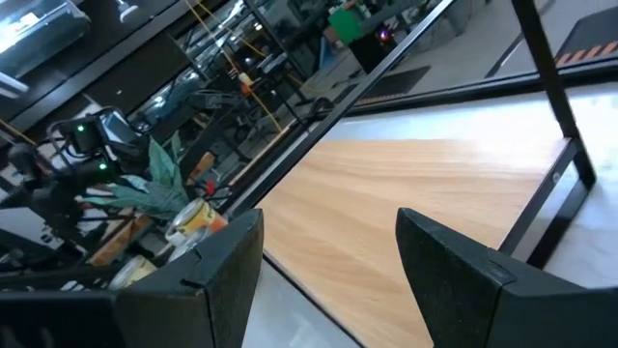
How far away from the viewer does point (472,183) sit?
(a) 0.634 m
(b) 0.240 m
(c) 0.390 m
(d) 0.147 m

b

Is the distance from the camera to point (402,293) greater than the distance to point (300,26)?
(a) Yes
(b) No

b

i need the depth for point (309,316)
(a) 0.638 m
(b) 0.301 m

b

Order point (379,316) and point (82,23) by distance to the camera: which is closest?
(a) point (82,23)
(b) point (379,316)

b

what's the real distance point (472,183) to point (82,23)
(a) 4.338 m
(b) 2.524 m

a

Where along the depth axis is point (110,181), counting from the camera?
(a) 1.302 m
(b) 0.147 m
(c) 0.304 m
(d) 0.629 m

d

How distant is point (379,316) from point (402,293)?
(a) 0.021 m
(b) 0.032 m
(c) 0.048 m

a

